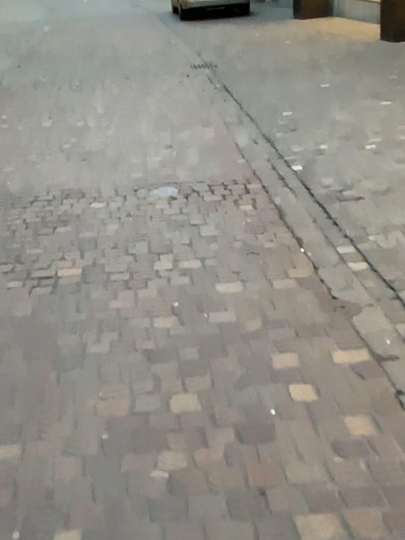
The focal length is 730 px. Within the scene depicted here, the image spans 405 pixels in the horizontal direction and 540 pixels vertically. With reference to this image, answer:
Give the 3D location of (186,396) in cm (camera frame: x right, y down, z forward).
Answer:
(-5, 42, 240)

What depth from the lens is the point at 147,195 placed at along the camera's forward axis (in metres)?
4.54

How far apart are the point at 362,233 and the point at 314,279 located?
0.64 metres

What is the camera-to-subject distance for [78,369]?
8.49ft

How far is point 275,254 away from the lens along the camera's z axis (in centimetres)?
356

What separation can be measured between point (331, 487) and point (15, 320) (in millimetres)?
1558

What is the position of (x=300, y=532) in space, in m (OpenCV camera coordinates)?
(0.24, 0.65, 1.79)

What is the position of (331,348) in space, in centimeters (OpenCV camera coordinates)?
(47, 29, 267)

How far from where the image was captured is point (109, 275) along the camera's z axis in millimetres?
3388

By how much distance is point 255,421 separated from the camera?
7.40 feet

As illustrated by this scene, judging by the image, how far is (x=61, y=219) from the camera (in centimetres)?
419

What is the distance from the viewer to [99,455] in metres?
2.12

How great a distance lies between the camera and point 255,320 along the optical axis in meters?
2.90

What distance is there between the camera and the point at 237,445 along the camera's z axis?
7.03 ft
